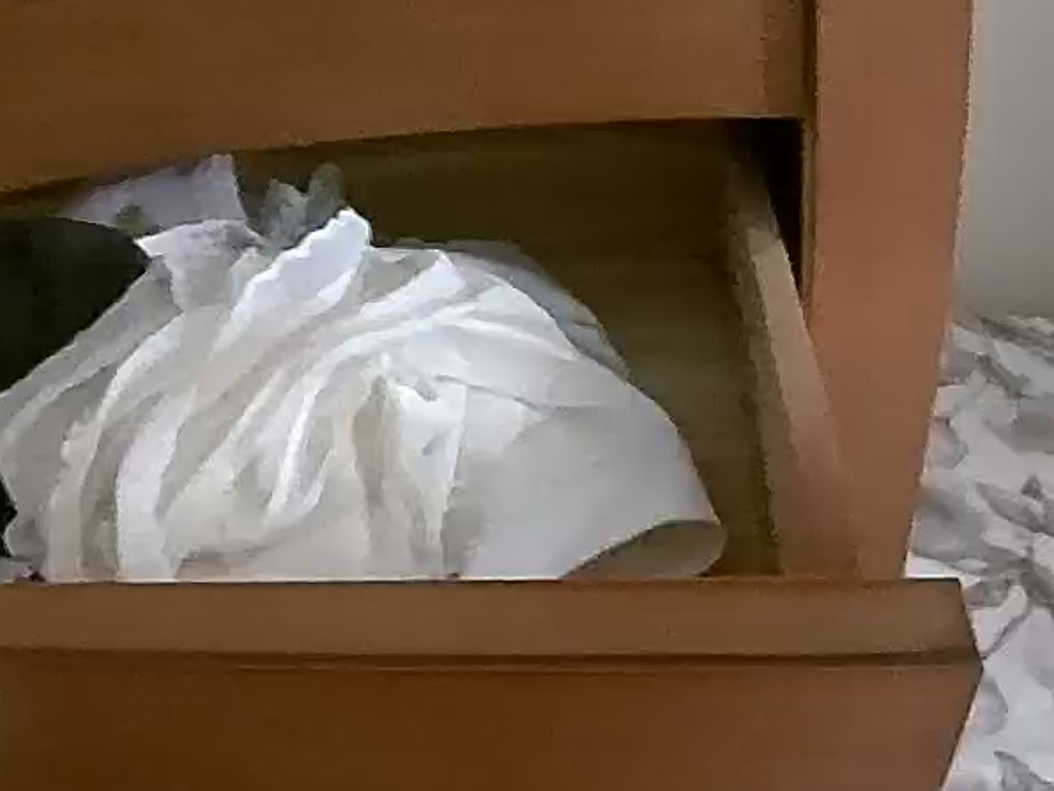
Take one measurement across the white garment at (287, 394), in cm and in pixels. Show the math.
Real span ≈ 18.3 cm
Opposite edges: (0, 397), (640, 391)
Apparent span = sqrt((640 - 0)^2 + (397 - 391)^2) = 640 px
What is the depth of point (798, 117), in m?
0.280
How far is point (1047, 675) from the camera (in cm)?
44.1
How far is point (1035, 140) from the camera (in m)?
0.579
